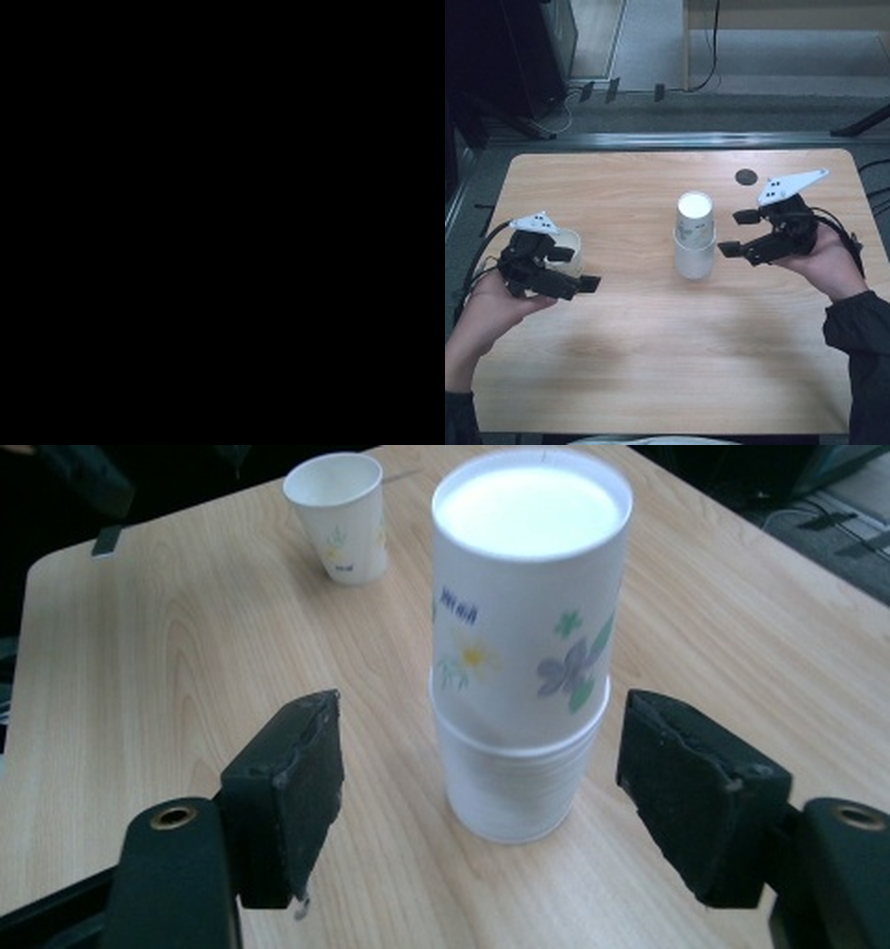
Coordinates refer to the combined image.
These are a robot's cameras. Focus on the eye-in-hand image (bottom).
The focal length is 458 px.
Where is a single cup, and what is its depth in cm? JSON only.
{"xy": [338, 518], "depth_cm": 32.0}
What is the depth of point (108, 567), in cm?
42.8
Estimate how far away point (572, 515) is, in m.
0.127
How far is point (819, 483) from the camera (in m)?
1.341
